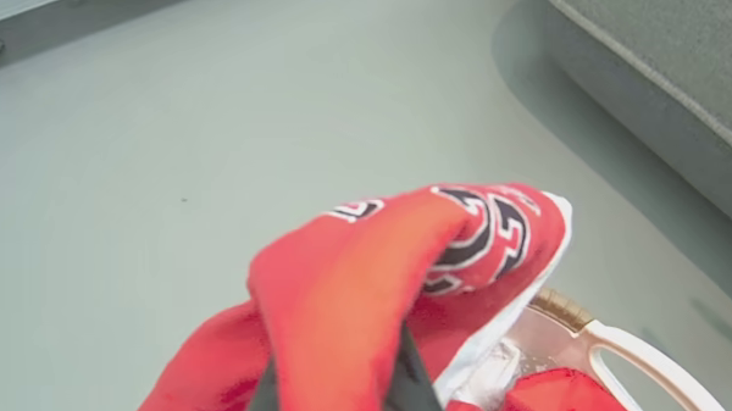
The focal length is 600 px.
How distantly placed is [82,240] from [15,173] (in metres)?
0.097

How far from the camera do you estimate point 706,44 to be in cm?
39.0

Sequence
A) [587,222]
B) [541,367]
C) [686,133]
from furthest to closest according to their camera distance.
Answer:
[587,222]
[686,133]
[541,367]

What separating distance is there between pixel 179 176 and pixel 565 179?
33.0 cm

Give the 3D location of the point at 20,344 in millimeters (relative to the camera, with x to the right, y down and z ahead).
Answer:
(-248, 99, 402)

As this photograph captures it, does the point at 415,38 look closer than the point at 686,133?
No

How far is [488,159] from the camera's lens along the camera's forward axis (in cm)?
53.1

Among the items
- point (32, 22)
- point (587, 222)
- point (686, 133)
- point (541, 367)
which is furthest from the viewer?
point (32, 22)

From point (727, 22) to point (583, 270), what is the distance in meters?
0.194

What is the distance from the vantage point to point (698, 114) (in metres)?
0.416

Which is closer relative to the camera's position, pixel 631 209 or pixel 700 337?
pixel 700 337

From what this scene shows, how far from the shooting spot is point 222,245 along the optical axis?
1.513ft

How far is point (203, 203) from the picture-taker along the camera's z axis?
0.483 metres

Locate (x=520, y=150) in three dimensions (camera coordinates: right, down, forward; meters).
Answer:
(0.138, -0.049, 0.540)

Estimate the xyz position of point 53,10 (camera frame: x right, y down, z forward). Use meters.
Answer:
(-0.321, -0.203, 0.604)

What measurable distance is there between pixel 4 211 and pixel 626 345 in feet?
1.511

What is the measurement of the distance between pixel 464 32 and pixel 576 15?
0.174m

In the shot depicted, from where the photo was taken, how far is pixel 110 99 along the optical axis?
21.25 inches

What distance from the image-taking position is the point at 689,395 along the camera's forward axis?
242mm

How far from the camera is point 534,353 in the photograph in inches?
11.86

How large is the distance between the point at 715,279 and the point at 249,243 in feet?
1.215

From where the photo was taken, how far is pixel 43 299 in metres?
0.423

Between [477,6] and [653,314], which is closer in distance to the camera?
[653,314]
